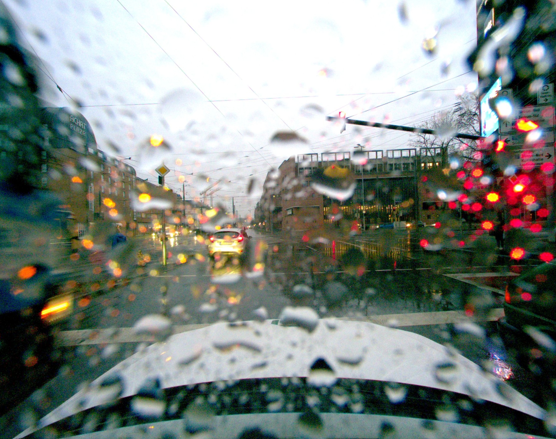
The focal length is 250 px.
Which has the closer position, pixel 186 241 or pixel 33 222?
pixel 33 222

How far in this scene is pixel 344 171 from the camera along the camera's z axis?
6559cm

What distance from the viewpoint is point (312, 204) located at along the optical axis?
66365 mm

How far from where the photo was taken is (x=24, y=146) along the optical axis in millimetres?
1558

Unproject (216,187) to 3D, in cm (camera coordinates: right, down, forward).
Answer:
(-275, -143, 1155)

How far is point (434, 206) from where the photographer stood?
247 feet

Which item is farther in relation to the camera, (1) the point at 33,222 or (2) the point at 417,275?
(2) the point at 417,275

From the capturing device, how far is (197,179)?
11.0m

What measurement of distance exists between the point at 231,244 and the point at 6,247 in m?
9.36

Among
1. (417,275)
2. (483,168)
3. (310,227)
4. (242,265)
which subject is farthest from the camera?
(310,227)

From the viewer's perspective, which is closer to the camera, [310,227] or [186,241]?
[186,241]

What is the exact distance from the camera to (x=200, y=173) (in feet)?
36.9

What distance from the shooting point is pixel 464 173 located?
42.1 ft

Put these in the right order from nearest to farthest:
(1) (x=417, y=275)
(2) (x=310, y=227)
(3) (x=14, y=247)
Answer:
(3) (x=14, y=247)
(1) (x=417, y=275)
(2) (x=310, y=227)

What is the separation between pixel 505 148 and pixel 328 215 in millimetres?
54360

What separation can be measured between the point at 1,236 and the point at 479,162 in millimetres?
16330

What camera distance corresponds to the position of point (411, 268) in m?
8.28

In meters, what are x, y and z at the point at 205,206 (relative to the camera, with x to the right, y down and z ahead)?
(-3.22, -0.57, 11.42)

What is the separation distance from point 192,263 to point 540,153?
54.4 feet

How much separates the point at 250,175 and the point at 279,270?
1444 cm

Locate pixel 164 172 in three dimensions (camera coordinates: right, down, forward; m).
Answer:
(-4.73, -1.93, 10.84)

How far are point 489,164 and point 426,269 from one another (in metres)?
8.18

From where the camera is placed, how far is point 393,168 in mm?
65178
